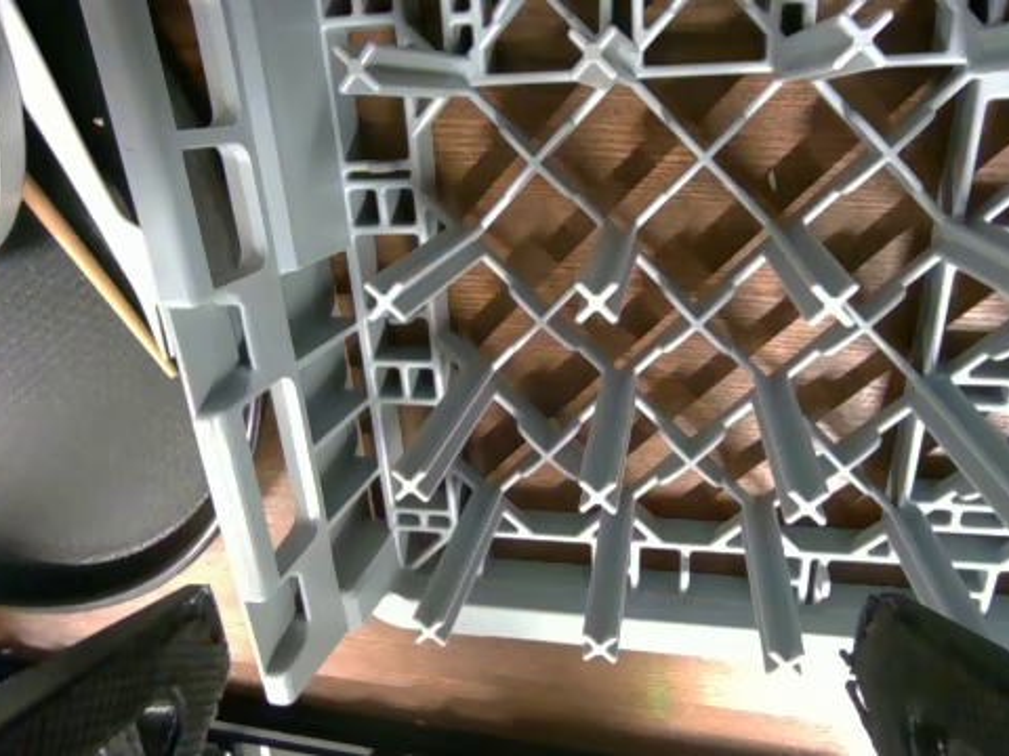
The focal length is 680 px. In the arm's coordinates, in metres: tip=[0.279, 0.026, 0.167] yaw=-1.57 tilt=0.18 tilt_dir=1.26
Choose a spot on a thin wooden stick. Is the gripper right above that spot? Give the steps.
Thin wooden stick: pixel (34, 198)
Where the gripper would land: (621, 300)
Error right in the image ~ -0.241 m
Error up in the image ~ 0.033 m
Image right, in the arm's axes = (cos(yaw), sin(yaw)) = (cos(-1.57), sin(-1.57)) = (0.001, -1.000)
Image up, in the arm's axes = (-sin(yaw), cos(yaw)) = (1.000, 0.001)
Move = error right * image right + error up * image up = -0.241 * (0.001, -1.000) + 0.033 * (1.000, 0.001) = (0.033, 0.241) m
New position = tip + move = (0.279, 0.026) + (0.033, 0.241) = (0.312, 0.267) m
Length of the move = sqrt(0.033**2 + 0.241**2) = 0.243 m
Lined up (within 0.02 m)? 0.243 >= 0.02, so no
